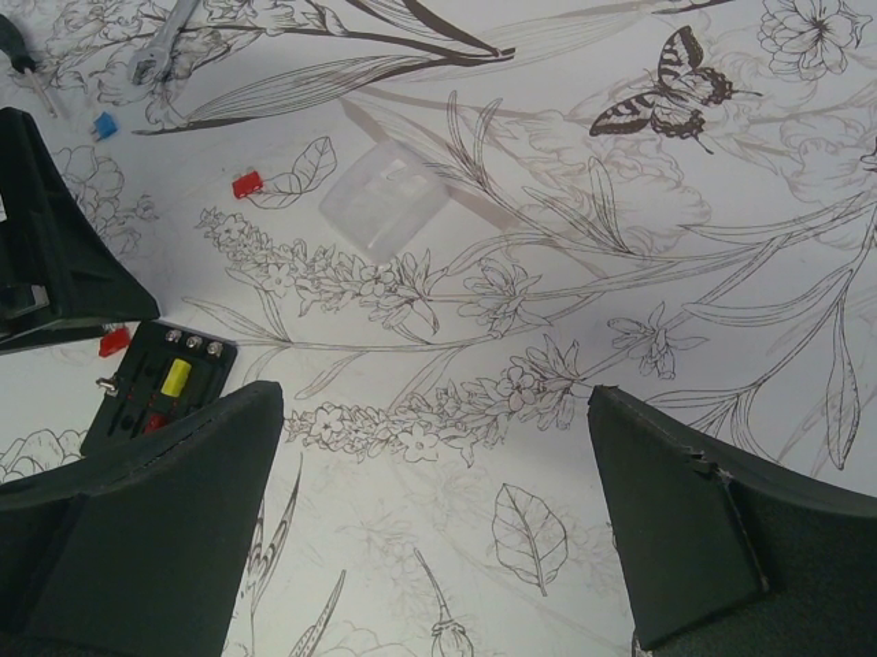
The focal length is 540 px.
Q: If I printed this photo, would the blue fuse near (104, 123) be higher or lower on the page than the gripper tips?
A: higher
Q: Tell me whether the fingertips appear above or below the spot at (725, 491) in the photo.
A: above
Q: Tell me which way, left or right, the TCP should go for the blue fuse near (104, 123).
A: left
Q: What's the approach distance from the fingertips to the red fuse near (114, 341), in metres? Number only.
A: 0.125
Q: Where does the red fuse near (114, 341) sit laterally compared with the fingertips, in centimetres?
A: 19.8 to the left
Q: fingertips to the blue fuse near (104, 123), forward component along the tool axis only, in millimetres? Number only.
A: 287
